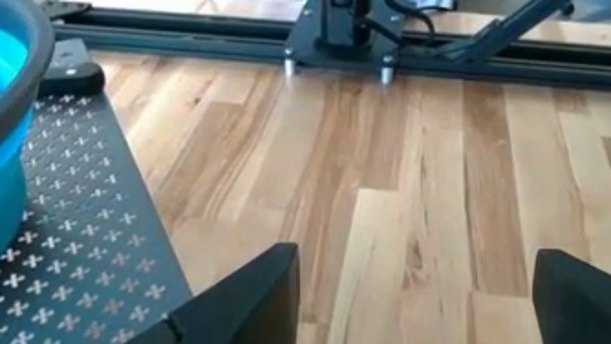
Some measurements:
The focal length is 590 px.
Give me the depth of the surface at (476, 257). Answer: About 17.5 in.
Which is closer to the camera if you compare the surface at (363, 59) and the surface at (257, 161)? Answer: The surface at (257, 161).
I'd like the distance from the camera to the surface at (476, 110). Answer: About 24.3 in.
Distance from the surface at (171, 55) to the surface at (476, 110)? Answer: About 14.5 in.
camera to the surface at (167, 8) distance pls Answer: About 32.3 in.
